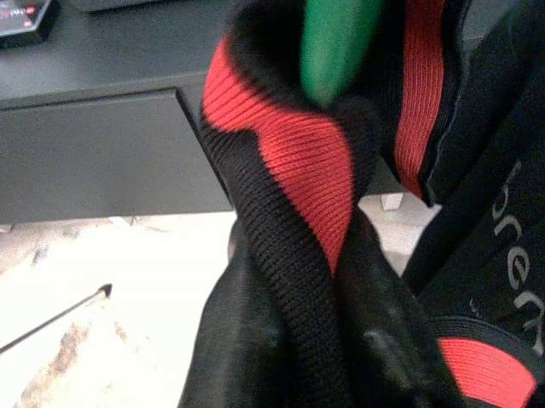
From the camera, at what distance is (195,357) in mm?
54

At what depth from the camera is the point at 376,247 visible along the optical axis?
0.216 feet

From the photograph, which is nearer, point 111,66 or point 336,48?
point 336,48

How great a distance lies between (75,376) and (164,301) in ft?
0.877

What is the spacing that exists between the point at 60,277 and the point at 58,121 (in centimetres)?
63.1

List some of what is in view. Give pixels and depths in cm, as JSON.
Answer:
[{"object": "red-lined ribbed collar", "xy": [289, 161], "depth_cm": 5.9}]

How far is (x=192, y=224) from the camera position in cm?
95.3

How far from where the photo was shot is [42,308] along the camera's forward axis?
0.913 metres

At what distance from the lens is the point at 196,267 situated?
897 millimetres

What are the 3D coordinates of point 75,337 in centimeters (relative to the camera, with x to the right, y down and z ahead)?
(-50.2, 33.7, 86.8)

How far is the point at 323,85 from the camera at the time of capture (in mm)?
64

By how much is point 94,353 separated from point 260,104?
976 millimetres

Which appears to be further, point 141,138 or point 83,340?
point 83,340

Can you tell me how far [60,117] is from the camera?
471mm

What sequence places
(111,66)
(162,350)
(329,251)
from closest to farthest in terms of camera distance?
(329,251) → (111,66) → (162,350)

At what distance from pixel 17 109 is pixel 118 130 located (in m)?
0.128

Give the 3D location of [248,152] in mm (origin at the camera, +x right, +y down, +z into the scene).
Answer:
(-5, -9, 63)

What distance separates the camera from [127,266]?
92.6 cm
